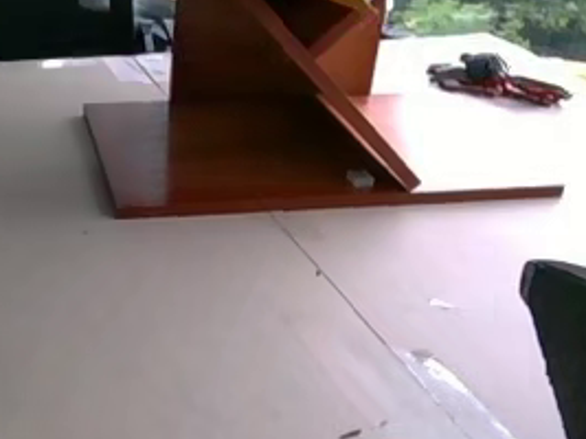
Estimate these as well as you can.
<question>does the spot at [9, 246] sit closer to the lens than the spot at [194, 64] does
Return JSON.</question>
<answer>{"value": true}</answer>
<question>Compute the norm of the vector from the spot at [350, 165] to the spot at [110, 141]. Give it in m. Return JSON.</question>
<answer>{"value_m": 0.160}</answer>
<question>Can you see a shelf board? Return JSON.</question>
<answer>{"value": true}</answer>
